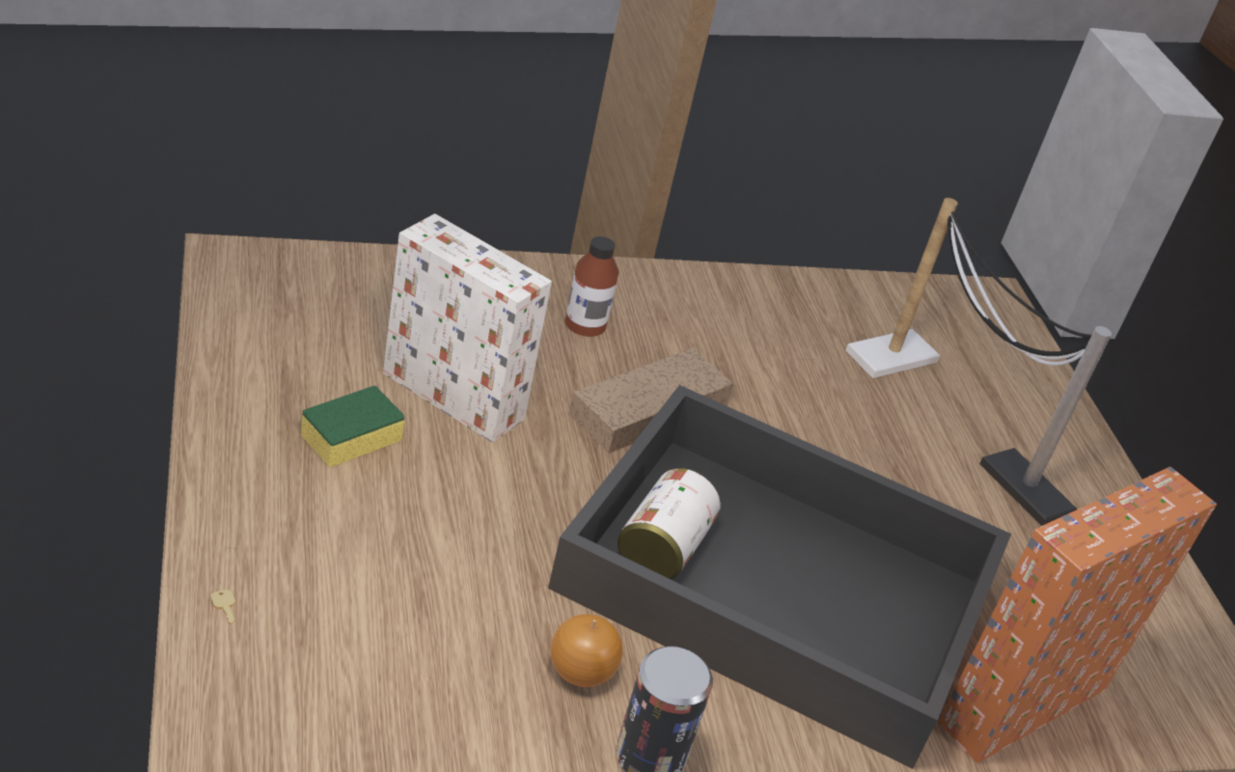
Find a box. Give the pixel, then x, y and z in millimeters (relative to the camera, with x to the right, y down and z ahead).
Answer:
(1073, 610), at (408, 201, 1350)

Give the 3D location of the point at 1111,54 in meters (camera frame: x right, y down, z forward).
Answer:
(1.162, -0.780, 3.550)

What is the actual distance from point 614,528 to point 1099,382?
2.303 meters

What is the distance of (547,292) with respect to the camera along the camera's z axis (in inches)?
63.78

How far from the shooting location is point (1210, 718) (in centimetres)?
157.3

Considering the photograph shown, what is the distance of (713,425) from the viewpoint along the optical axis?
1.709 meters

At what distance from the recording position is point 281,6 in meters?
4.167

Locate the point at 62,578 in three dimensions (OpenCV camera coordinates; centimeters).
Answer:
(-94.3, 32.7, 256.1)

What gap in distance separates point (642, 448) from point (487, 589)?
0.758 feet

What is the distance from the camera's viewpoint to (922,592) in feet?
5.359

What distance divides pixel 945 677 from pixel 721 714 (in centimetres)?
21.7

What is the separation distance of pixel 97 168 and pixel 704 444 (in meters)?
2.289

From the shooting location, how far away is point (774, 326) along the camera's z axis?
1.975 meters

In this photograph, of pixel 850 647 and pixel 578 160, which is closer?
pixel 850 647

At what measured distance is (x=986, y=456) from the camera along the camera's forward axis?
5.973 feet

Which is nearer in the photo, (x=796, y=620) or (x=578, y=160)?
(x=796, y=620)

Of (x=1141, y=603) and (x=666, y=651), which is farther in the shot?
(x=1141, y=603)

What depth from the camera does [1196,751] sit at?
1533 mm
